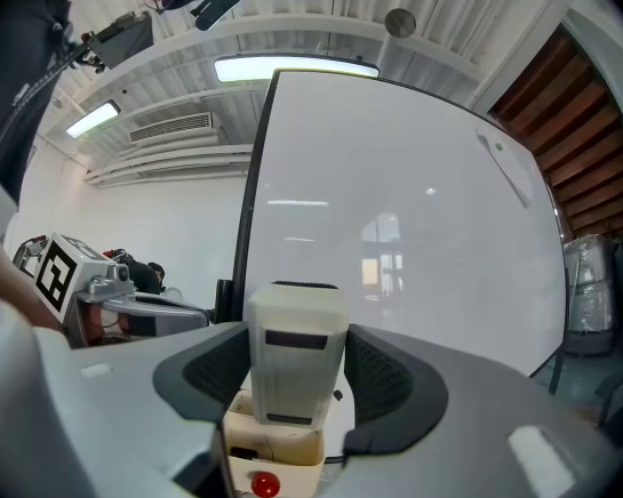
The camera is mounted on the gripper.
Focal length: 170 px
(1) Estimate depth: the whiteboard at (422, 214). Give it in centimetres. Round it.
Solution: 29 cm
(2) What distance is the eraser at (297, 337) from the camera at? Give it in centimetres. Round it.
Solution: 8 cm
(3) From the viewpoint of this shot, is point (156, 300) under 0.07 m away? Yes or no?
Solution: no
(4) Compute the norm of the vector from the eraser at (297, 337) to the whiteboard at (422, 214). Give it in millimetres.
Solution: 316 mm
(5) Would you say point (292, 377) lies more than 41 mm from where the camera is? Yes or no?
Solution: yes
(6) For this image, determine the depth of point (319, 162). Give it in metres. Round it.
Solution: 0.29 m
